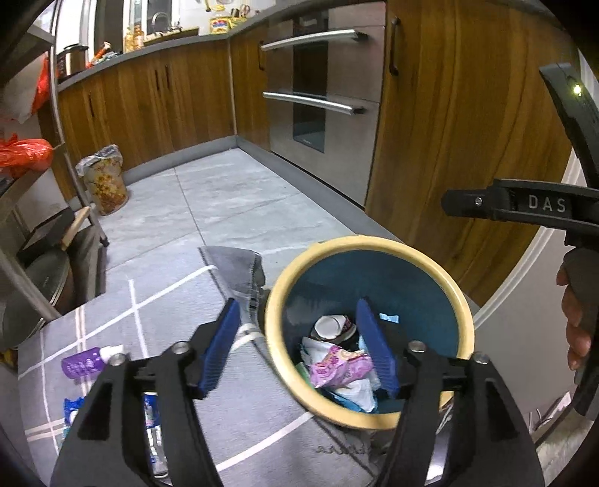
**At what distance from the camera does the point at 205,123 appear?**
1.176 m

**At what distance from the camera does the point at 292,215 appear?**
0.828 m

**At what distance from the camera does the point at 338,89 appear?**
0.530 m

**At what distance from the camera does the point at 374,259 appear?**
0.337 m

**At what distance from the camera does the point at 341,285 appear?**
0.367 m

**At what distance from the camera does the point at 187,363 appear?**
0.065 m

